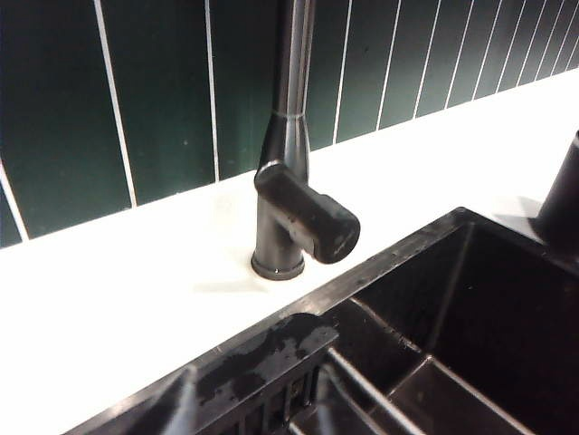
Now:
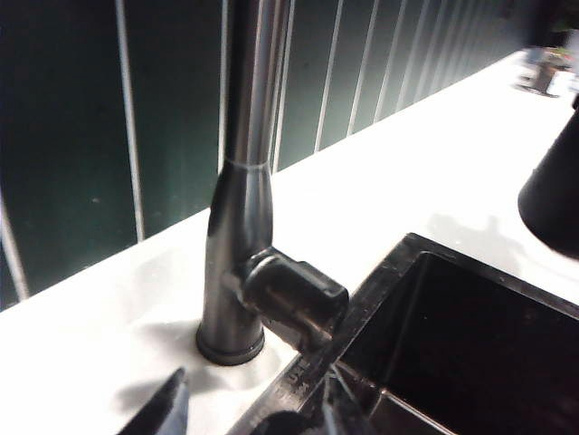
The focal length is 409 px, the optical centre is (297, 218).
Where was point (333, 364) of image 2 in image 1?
[356, 292]
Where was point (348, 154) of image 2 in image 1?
[414, 136]
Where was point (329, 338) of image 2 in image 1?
[340, 255]
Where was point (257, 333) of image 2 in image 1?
[297, 259]
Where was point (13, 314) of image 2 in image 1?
[126, 217]
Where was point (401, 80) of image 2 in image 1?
[476, 68]
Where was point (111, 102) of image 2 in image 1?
[200, 71]
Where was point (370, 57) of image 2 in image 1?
[437, 44]
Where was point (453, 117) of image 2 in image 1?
[547, 111]
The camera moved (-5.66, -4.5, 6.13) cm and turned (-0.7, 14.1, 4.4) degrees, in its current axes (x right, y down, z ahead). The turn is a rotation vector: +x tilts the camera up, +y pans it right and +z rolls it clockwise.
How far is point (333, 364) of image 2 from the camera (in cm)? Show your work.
Same point in image 1: (356, 292)
Lens distortion: small
With the camera's turn undone = (356, 292) rotated by (0.7, -14.1, -4.4) degrees = (260, 286)
Parallax in y = 286 - 364 = -78 px
Pixels from centre = 286 - 218 = 68 px
Depth = (focal length * move down - pixels from centre * move ahead) / parallax = (409 * (-4.5) - 68 * 6.13) / (-78) = (-1840.5 - 416.84) / (-78) = -2257.34 / (-78) = 28.9 cm
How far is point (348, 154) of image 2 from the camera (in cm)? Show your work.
Same point in image 1: (414, 136)
Lens distortion: small
With the camera's turn undone = (414, 136) rotated by (0.7, -14.1, -4.4) degrees = (304, 129)
Parallax in x = 304 - 348 = -44 px
Pixels from centre = 304 - 297 = 7 px
Depth = (focal length * move right - pixels from centre * move ahead) / parallax = (409 * (-5.66) - 7 * 6.13) / (-44) = (-2314.94 - 42.91) / (-44) = -2357.85 / (-44) = 53.6 cm
